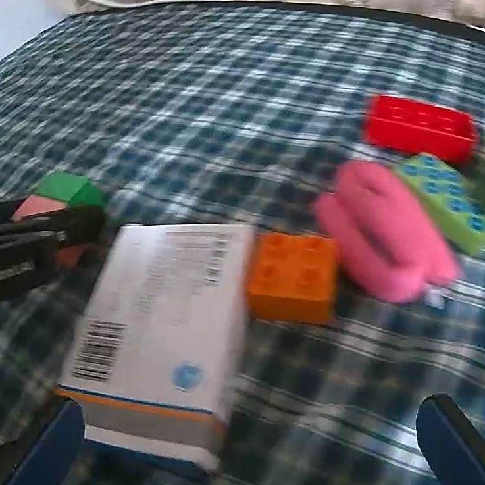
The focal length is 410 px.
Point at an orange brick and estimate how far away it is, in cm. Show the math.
Pixel: (295, 279)
Edge pixels: (247, 274), (337, 281)
Size in the image = √((337 − 247)² + (281 − 274)²) = 90 px
Actual size ≈ 3.6 cm
Distance from the camera = focal length × actual size ÷ size in the image = 410 × 3.6 ÷ 90 = 16.4 cm
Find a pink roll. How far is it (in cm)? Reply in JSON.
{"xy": [385, 229], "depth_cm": 17.2}
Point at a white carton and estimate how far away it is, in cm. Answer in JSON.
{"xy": [162, 325], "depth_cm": 15.1}
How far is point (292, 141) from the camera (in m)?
0.242
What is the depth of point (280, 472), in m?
0.133
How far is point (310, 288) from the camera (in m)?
0.155
